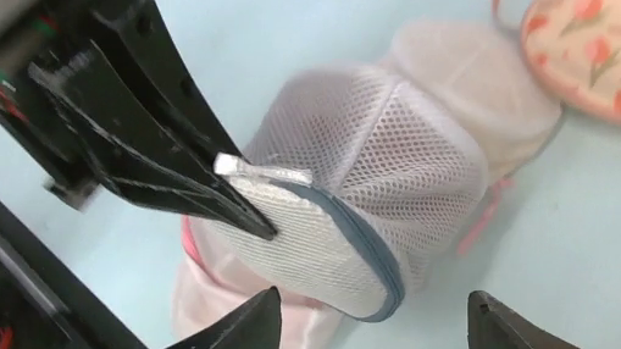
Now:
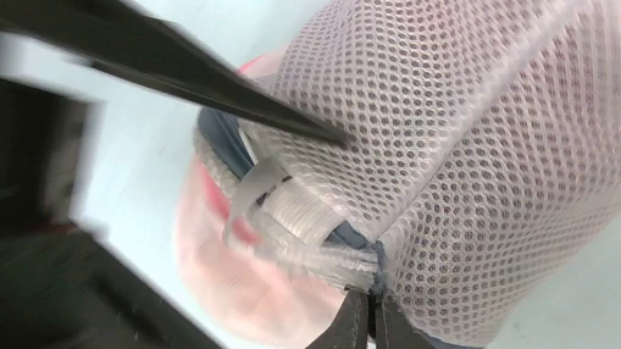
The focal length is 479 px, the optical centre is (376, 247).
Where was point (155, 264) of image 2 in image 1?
[138, 323]
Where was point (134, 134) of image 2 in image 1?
[136, 221]
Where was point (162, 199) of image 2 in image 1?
[152, 272]
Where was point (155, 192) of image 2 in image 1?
[146, 266]
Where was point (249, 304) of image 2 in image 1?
out of view
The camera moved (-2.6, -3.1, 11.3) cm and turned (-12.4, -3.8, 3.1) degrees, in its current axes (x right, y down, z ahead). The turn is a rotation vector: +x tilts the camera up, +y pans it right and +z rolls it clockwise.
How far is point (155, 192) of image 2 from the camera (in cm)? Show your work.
Same point in image 1: (146, 266)
Lens distortion: small
Corrected for the turn = (146, 266) rotated by (12.4, 3.8, -3.1) degrees = (180, 174)
Shift in x = 180 - 155 = 25 px
Pixels from centre = 180 - 376 = -196 px
Depth = (focal length * move right - pixels from centre * move ahead) / shift = (479 * (-2.6) - (-196) * 11.3) / 25 = (-1245.4 - (-2214.8)) / 25 = 969.4 / 25 = 38.8 cm
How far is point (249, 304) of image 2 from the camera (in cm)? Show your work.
Same point in image 1: out of view, so can't triangulate
Depth ≈ 30.2 cm
